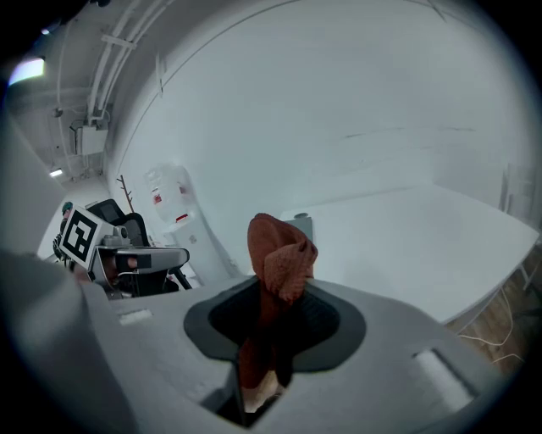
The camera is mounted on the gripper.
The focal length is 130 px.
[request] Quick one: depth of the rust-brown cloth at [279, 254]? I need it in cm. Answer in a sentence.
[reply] From the lens, the rust-brown cloth at [279, 254] is about 10.0 cm away.
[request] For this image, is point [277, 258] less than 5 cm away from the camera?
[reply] no
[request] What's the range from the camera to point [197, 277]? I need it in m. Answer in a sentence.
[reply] Seen from the camera, point [197, 277] lies at a depth of 0.895 m.
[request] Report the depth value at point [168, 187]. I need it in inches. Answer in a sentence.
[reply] Looking through the camera, point [168, 187] is about 32.9 in away.
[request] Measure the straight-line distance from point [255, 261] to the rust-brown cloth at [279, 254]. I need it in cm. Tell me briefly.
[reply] Straight-line distance, point [255, 261] to the rust-brown cloth at [279, 254]: 2.7 cm.
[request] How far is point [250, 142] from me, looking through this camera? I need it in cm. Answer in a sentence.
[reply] Looking through the camera, point [250, 142] is about 70.4 cm away.
